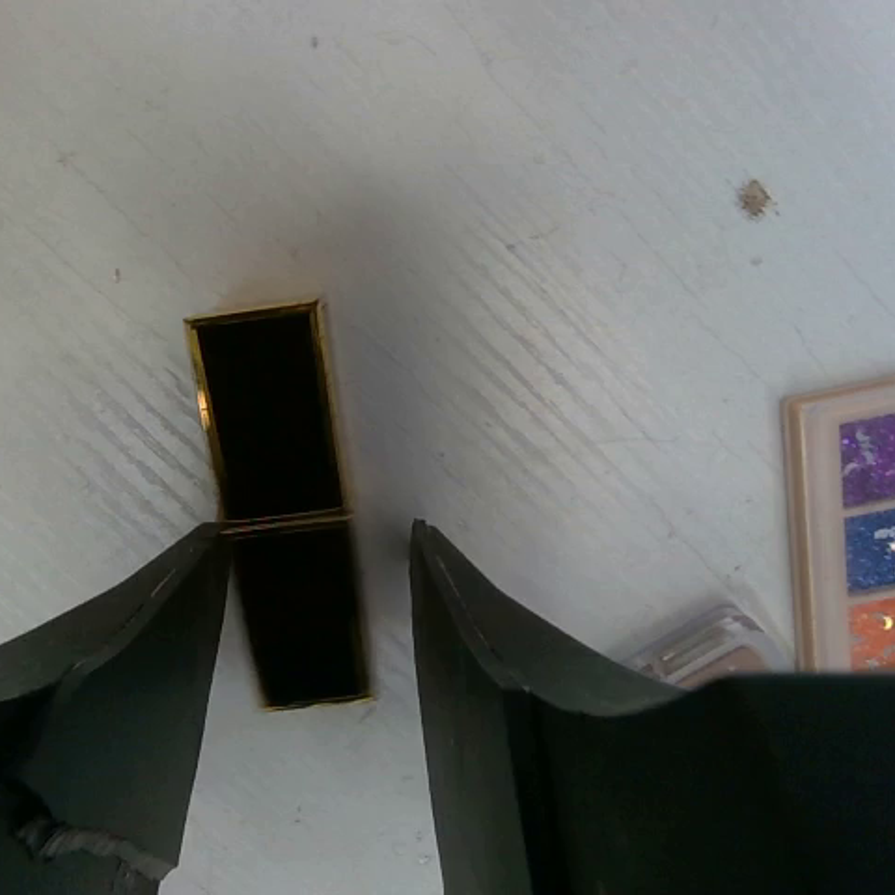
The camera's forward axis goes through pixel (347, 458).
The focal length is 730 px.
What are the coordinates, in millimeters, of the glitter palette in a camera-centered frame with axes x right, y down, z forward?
(104, 16, 143)
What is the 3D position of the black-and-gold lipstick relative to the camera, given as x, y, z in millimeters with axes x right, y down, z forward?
(-14, 2, 145)
